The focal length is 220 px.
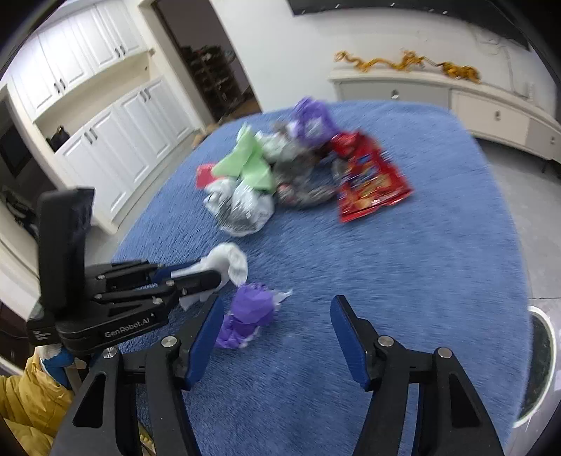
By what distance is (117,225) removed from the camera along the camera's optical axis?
1576mm

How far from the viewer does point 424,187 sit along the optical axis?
18.2cm

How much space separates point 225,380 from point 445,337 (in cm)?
16.6

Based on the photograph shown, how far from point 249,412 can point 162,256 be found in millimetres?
223

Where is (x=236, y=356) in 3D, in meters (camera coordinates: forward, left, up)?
(0.151, 0.031, -0.089)

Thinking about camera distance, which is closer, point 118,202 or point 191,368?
point 191,368

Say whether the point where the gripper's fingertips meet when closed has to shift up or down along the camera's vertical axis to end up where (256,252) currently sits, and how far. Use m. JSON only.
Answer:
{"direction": "up", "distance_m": 0.029}

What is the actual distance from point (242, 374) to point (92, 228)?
268.2cm

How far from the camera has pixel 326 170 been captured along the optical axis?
243 mm

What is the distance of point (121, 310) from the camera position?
111mm

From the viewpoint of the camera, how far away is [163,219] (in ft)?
1.066

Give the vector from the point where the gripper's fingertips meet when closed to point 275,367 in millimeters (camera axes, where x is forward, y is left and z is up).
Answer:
(8, 2, -52)

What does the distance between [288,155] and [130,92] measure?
7.403ft

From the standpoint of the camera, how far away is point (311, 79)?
108.1 cm

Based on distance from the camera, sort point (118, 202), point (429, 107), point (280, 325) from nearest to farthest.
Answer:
1. point (280, 325)
2. point (429, 107)
3. point (118, 202)

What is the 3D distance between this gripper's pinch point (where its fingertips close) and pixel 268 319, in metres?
0.023

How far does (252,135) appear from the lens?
0.675ft

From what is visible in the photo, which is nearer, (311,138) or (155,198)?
(311,138)

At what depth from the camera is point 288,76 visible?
43.59 inches

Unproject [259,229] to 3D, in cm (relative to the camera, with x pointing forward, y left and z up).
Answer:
(20.9, 1.7, 1.4)

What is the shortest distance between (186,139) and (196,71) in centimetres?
92.5

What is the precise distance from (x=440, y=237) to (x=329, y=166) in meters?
0.153

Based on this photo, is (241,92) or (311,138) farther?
(241,92)

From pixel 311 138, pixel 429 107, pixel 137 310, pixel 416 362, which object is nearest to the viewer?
pixel 416 362

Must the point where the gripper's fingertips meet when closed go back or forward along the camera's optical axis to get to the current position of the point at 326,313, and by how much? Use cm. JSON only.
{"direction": "forward", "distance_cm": 2.1}

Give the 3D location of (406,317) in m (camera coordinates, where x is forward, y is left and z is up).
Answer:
(0.126, -0.091, -0.052)

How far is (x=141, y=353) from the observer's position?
67 mm
